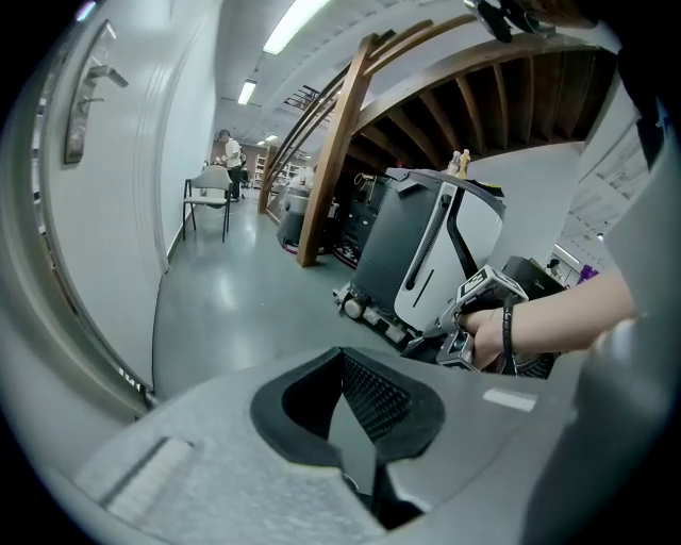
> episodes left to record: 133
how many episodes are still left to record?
133 episodes
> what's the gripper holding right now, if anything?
nothing that i can see
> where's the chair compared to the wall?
the chair is next to the white wall on the left.
> What's the camera depth reading for the wooden staircase post at column 337, row 138 in m? Number only.
1.06
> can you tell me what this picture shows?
a fisheye view of an indoor space with a grey-green floor, a white door, a chair, wooden stairs, a big grey and white machine, and someone's arm reaching in from the right.
> Is the spot at column 193, row 298 nearer than 0.4m to the camera or not?
nope
> How far off is the spot at column 197, row 309 from whoever took this picture in m? Number only.
0.79
> Give me the depth of the spot at column 407, row 318. Measure in m. Number only.
0.89
